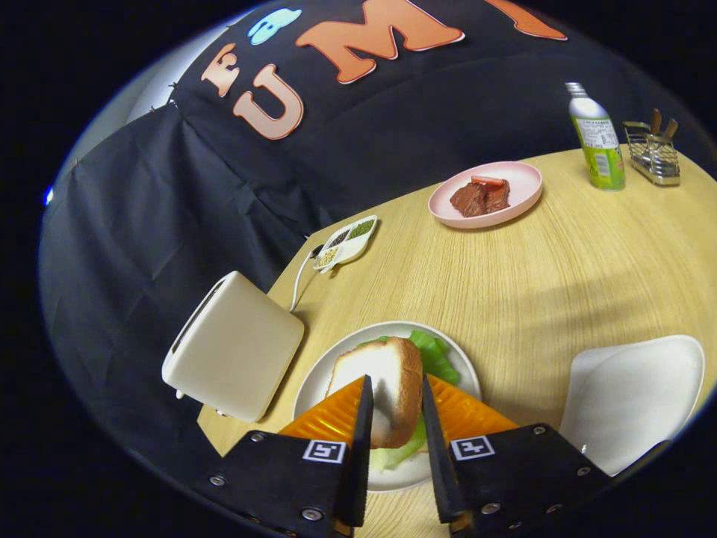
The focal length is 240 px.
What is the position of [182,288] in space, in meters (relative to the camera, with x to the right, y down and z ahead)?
(-0.761, 0.080, 0.848)

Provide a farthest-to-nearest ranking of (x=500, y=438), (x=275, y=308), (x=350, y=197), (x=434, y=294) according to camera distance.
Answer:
(x=350, y=197), (x=275, y=308), (x=434, y=294), (x=500, y=438)

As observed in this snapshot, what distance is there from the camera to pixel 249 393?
279 millimetres

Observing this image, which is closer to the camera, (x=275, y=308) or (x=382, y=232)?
(x=275, y=308)

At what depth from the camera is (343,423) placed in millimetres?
88

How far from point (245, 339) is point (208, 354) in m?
0.06

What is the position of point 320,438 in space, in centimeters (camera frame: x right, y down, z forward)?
(-1.8, 7.6, 7.4)

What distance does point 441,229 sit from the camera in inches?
15.60

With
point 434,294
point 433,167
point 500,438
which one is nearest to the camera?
point 500,438

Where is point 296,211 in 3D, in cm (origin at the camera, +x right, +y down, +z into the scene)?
(-29.2, -30.7, 109.0)

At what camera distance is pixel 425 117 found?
19.43 inches

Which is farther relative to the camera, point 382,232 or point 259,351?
point 382,232

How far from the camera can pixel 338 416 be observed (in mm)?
93

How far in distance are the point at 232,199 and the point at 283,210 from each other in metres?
0.27

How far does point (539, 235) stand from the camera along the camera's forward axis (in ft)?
0.81

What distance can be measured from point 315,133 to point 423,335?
78.2 centimetres

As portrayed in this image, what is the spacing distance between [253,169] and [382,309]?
103.1 centimetres

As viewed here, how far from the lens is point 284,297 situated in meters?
0.61

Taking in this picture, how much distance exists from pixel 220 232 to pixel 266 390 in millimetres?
951

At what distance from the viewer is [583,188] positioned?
0.768 feet

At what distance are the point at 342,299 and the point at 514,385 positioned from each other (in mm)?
320

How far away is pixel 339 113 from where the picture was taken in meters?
0.59

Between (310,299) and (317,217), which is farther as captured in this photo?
(317,217)
